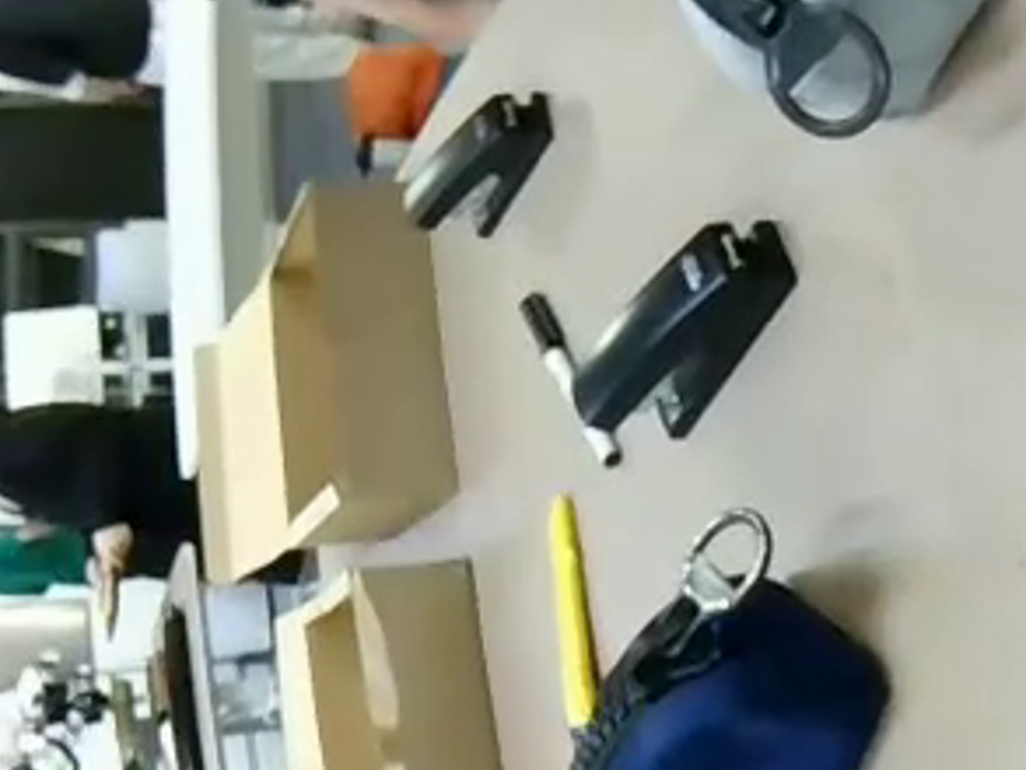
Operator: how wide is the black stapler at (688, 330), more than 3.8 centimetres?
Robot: Yep.
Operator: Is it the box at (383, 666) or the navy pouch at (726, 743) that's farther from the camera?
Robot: The box is the more distant one.
